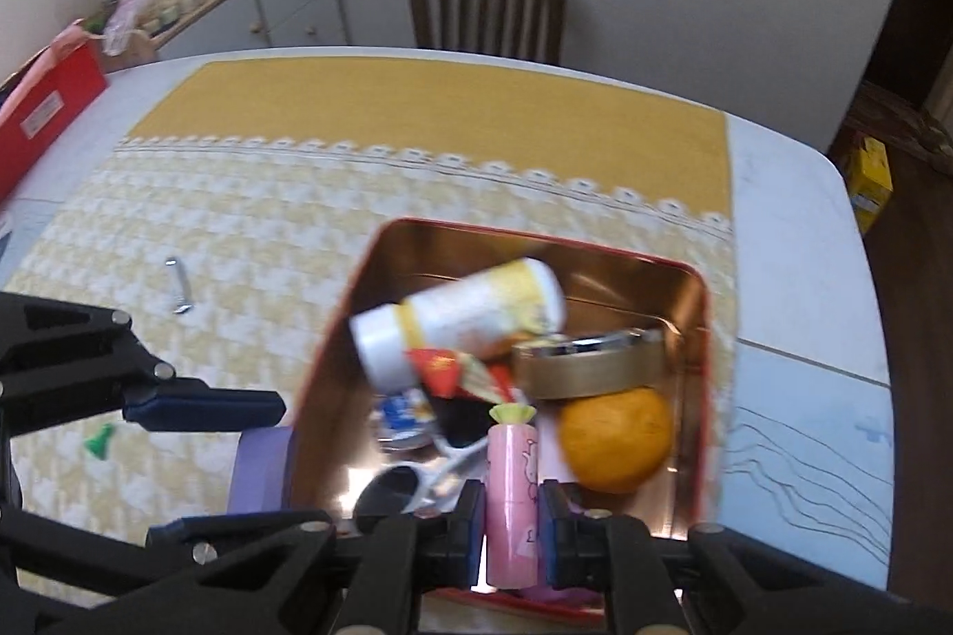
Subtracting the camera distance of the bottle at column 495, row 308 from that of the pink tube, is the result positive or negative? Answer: negative
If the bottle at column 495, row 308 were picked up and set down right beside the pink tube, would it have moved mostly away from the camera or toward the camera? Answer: toward the camera
